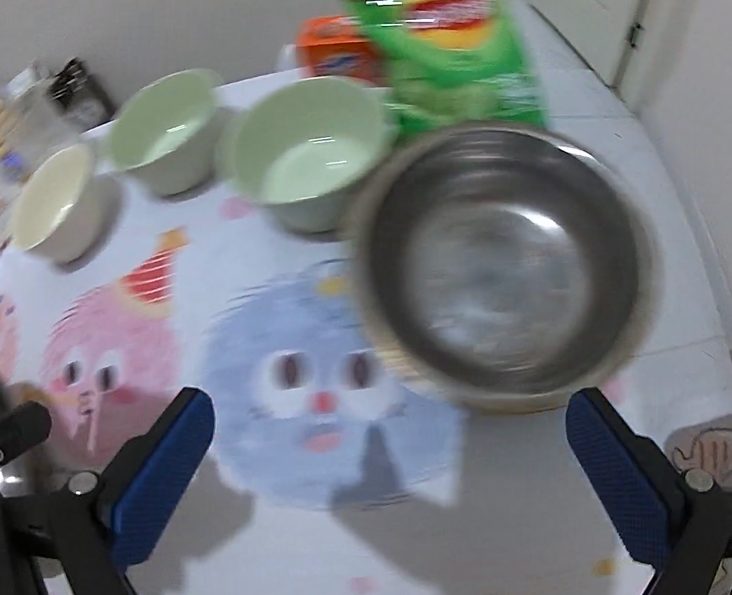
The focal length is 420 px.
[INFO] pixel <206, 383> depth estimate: 26cm.
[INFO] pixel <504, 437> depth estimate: 23cm.
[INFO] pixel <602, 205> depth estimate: 22cm.
